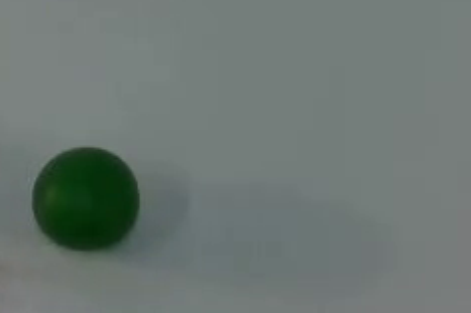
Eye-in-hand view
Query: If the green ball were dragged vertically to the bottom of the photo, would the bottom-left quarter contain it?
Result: yes
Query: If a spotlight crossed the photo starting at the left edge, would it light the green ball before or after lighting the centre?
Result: before
